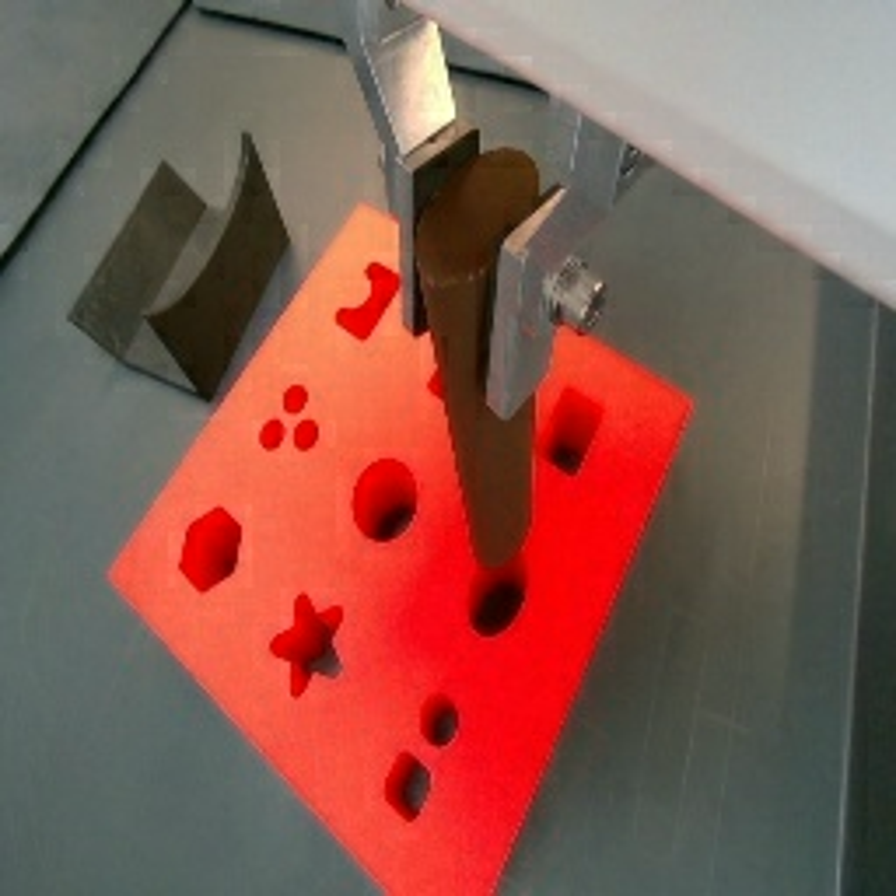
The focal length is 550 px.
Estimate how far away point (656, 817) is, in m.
0.269
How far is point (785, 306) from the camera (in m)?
0.357
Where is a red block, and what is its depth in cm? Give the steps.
Pixel: (337, 607)
Opposite edges: (198, 443), (581, 668)
Size in pixels = √((581 − 198)² + (668 − 443)²) = 444 px
Real size ≈ 22.7 cm
Depth = focal length × real size / size in pixels = 550 × 22.7 / 444 = 28.1 cm
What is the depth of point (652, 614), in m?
0.302
